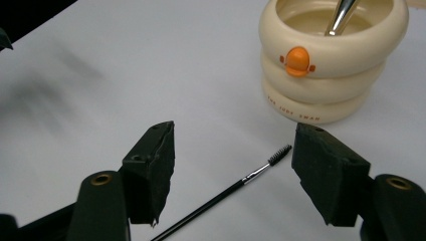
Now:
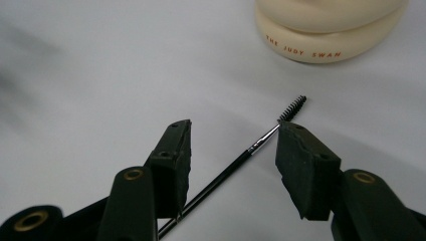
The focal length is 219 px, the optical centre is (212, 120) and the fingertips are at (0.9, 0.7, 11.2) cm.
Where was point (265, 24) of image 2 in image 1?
[269, 89]
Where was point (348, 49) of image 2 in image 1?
[325, 115]
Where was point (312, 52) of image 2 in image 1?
[300, 114]
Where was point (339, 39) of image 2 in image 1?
[318, 108]
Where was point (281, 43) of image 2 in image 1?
[278, 103]
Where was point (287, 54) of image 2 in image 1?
[281, 112]
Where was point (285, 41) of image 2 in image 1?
[281, 103]
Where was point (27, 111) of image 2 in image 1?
[64, 118]
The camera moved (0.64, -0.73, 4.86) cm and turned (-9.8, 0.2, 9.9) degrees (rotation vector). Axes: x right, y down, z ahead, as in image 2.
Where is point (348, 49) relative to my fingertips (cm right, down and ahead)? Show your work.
Match in image 1: (325, 115)
Lens distortion: small
Corrected for the turn = (325, 115) rotated by (9.8, -0.2, -9.9) degrees = (321, 57)
Parallax in x = 321 − 348 = -27 px
Pixels from centre = 321 − 212 = 109 px
Depth = (focal length × move right − pixels from centre × move ahead) / parallax = (219 × 0.64 − 109 × 4.86) / (-27) = (140.16 − 529.74) / (-27) = -389.58 / (-27) = 14.4 cm
Right of the camera = (x − centre x) × depth / focal length = (348 − 212) × 14.4 / 219 = 8.9 cm
Down from the camera = (y − centre y) × depth / focal length = (49 − 120) × 14.4 / 219 = -4.7 cm
From the fingertips = (right, down, depth) − fingertips = (8.9, -4.7, 14.4) − (0.9, 0.7, 11.2) = (8.0, -5.4, 3.2) cm
Between the fingers? no
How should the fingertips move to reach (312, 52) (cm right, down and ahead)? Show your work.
Match in image 1: (300, 114)
Lens distortion: small, but the point shifts too little to triangulate reliably
Estimated depth ≈ 14.8 cm
Right of the camera = (x − centre x) × depth / focal length = (312 − 212) × 14.8 / 219 = 6.8 cm
Down from the camera = (y − centre y) × depth / focal length = (52 − 120) × 14.8 / 219 = -4.6 cm
From the fingertips = (right, down, depth) − fingertips = (6.8, -4.6, 14.8) − (0.9, 0.7, 11.2) = (5.9, -5.3, 3.6) cm
Between the fingers? no
